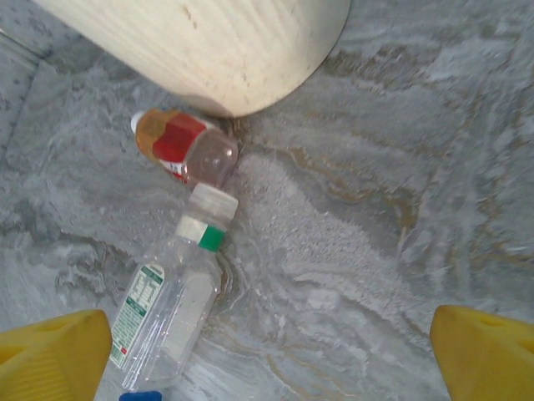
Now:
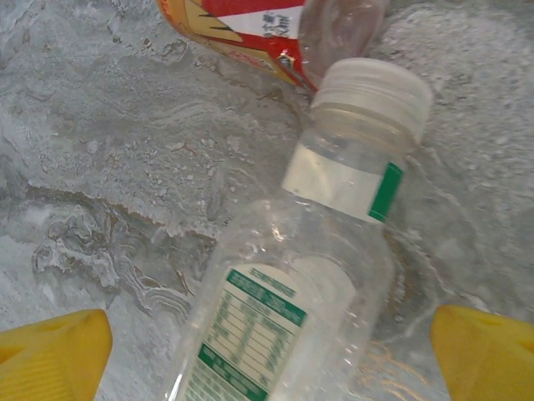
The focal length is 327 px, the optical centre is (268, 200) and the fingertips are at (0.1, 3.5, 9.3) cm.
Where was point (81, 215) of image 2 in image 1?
[89, 250]
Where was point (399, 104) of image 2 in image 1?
[217, 204]
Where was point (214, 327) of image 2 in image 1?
[133, 288]
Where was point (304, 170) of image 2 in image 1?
[183, 227]
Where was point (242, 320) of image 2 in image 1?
[142, 284]
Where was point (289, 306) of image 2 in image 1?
[159, 277]
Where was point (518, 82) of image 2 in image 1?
[281, 192]
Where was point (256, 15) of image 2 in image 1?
[167, 163]
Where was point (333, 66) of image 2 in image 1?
[197, 185]
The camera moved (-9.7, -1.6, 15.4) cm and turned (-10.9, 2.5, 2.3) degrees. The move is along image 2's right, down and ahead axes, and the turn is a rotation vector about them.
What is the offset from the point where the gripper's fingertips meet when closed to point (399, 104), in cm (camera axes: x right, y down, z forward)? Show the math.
Match in image 1: (217, 204)
Lens distortion: small
With the camera's turn undone = (217, 204) rotated by (10.9, -2.5, -2.3) degrees = (200, 143)
Shift in x = 200 - 399 = -199 px
Pixels from centre = 200 - 268 = -68 px
Depth = (focal length · move right - pixels from centre · move ahead) / shift = (327 · (-9.7) - (-68) · 15.4) / (-199) = (-3171.9 - (-1047.2)) / (-199) = -2124.7 / (-199) = 10.7 cm
Right of the camera = (x - centre x) · depth / focal length = (399 - 268) · 10.7 / 327 = 4.3 cm
Down from the camera = (y - centre y) · depth / focal length = (104 - 200) · 10.7 / 327 = -3.1 cm
From the fingertips = (right, down, depth) - fingertips = (4.3, -3.1, 10.7) - (0.1, 3.5, 9.3) = (4.2, -6.6, 1.4) cm
Between the fingers? no
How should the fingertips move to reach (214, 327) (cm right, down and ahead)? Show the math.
Match in image 1: (133, 288)
Lens distortion: small
With the camera's turn undone = (133, 288) rotated by (10.9, -2.5, -2.3) degrees = (123, 230)
Shift in y = 230 - 327 = -97 px
Pixels from centre = 230 - 200 = 30 px
Depth = (focal length · move down - pixels from centre · move ahead) / shift = (327 · (-1.6) - 30 · 15.4) / (-97) = (-523.2 - 462) / (-97) = -985.2 / (-97) = 10.2 cm
Right of the camera = (x - centre x) · depth / focal length = (214 - 268) · 10.2 / 327 = -1.7 cm
Down from the camera = (y - centre y) · depth / focal length = (327 - 200) · 10.2 / 327 = 4.0 cm
From the fingertips = (right, down, depth) - fingertips = (-1.7, 4.0, 10.2) - (0.1, 3.5, 9.3) = (-1.8, 0.5, 0.9) cm
Between the fingers? maybe
